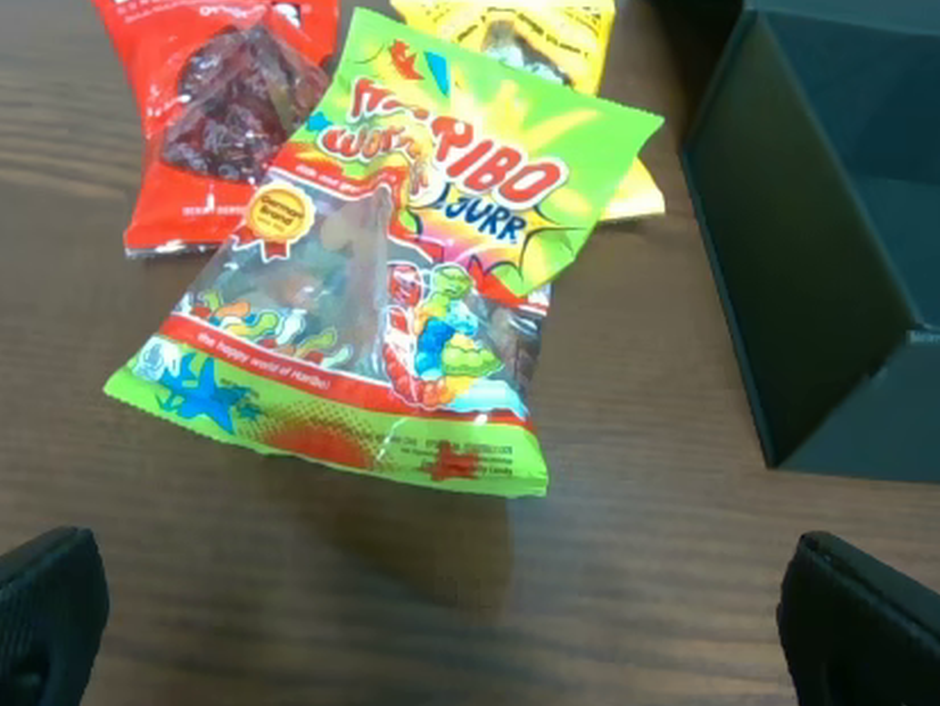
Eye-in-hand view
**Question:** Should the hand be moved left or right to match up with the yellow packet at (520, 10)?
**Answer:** Looks like right.

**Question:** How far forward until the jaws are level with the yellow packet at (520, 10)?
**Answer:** 31.3 cm more.

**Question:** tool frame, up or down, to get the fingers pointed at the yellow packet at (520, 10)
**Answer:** It's up.

